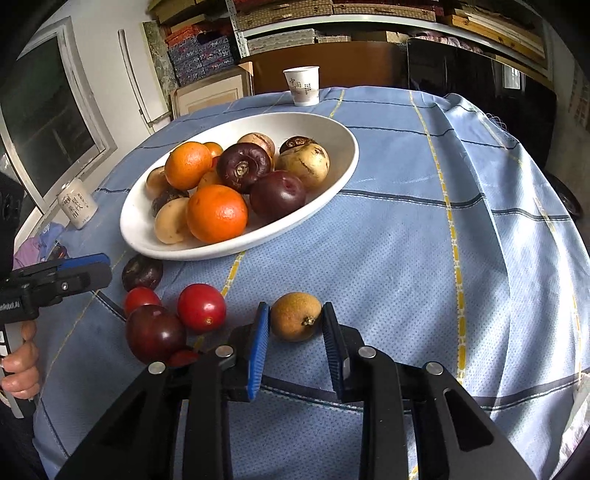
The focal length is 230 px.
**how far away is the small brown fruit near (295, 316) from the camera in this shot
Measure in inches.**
4.3 inches

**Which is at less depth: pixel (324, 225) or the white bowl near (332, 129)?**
pixel (324, 225)

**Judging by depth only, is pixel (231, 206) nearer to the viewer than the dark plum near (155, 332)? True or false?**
false

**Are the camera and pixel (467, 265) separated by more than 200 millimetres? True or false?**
false

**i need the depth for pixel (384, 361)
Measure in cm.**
7.2 centimetres

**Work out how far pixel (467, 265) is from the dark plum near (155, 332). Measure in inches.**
8.1 inches

